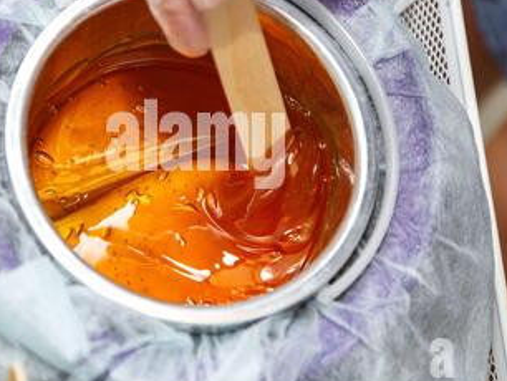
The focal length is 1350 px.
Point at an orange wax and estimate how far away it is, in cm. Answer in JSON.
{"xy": [183, 202], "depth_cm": 40.2}
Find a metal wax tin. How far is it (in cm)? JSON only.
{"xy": [353, 103], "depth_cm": 36.9}
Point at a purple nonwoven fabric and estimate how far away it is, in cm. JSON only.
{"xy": [131, 343], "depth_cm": 33.7}
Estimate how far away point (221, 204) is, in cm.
40.1
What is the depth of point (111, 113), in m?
0.407
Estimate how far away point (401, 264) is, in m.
0.351
